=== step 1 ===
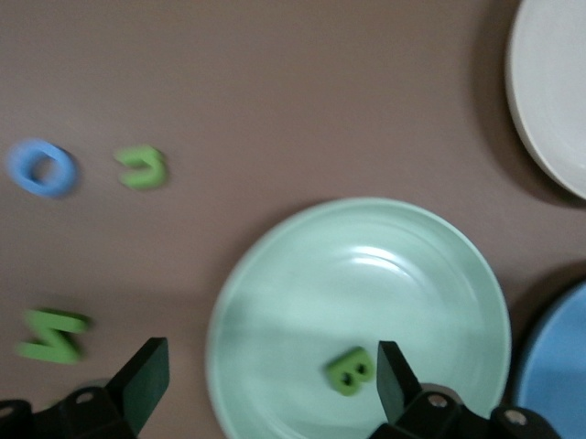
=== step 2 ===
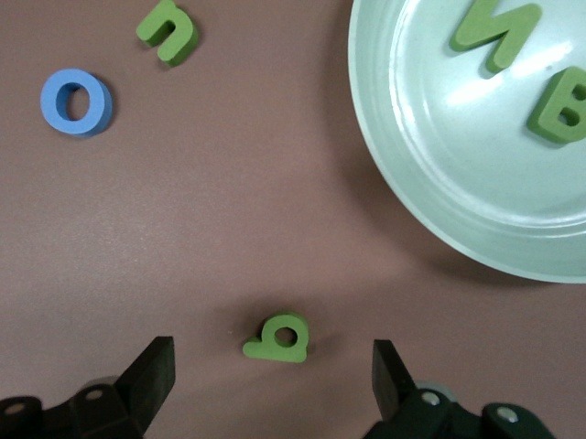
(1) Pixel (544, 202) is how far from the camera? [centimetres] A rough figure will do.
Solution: Roughly 17 cm
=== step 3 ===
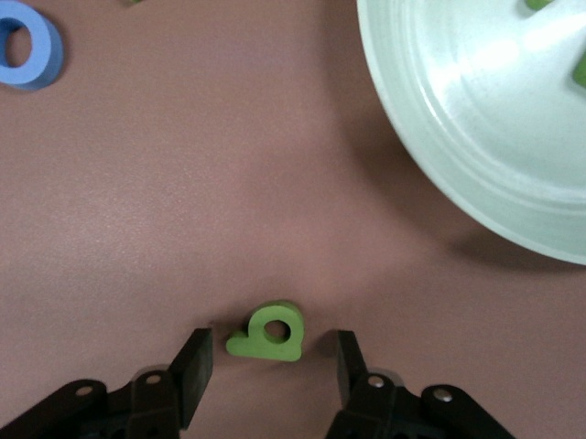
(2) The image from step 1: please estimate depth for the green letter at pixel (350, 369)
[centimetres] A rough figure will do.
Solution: Roughly 24 cm
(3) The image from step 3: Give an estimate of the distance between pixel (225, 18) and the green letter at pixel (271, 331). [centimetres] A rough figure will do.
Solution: Roughly 13 cm
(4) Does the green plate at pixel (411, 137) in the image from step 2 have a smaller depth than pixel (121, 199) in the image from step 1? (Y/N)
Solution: Y
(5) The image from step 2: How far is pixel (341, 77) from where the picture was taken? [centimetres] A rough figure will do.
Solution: Roughly 18 cm
